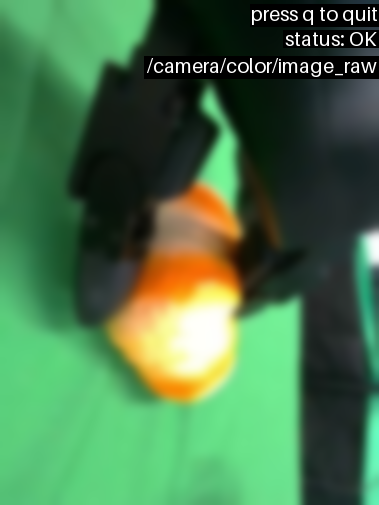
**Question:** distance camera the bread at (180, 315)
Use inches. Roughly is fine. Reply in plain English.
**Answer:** 4 inches from the camera.

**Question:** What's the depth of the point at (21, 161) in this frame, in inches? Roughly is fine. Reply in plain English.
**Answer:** Around 4 inches.

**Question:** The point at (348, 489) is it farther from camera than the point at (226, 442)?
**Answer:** Yep

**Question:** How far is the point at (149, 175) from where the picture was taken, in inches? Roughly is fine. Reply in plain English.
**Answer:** Close to 3 inches.

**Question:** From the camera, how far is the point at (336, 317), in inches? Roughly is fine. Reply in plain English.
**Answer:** I'd say 34 inches.

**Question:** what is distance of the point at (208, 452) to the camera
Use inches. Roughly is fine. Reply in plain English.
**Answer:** 8 inches or so.

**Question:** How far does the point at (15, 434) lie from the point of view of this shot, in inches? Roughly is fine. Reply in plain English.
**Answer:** About 4 inches from the camera.

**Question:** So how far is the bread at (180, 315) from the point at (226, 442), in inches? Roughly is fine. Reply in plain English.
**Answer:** They're about 6 inches apart.

